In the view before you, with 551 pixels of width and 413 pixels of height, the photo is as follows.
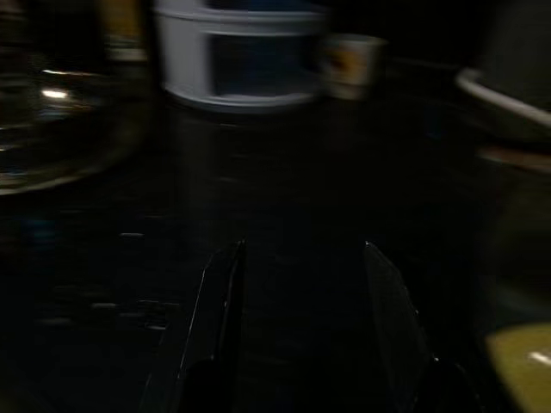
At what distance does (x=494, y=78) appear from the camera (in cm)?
43.2

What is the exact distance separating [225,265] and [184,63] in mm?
447

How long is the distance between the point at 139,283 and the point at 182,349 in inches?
5.85

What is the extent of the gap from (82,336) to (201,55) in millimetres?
386

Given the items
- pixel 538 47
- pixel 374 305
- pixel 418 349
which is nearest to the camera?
pixel 418 349

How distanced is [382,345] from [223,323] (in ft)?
0.13

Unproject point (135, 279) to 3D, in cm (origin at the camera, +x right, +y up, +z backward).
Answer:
(-8.2, -4.5, -20.3)

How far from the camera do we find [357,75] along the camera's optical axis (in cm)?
52.6

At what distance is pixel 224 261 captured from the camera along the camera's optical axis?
9.1cm

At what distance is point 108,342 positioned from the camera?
0.17 meters

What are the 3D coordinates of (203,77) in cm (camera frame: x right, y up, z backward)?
(-9.7, 16.6, -46.8)

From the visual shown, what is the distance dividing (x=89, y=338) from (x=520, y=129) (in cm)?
48.2

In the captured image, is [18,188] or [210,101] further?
[210,101]

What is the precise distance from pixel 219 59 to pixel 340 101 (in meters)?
0.19

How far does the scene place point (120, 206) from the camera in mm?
266

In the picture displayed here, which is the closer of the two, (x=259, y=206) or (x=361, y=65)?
(x=259, y=206)

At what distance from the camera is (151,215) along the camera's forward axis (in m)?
0.26

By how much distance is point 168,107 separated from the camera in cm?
46.0

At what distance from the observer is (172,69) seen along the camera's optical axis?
0.49m

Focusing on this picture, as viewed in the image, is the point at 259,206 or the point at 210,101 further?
the point at 210,101

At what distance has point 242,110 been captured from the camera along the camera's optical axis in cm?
47.5

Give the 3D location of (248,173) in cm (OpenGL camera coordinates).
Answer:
(-2.6, 2.7, -33.4)

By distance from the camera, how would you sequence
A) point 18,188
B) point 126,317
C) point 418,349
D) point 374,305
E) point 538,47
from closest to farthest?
point 418,349
point 374,305
point 126,317
point 18,188
point 538,47
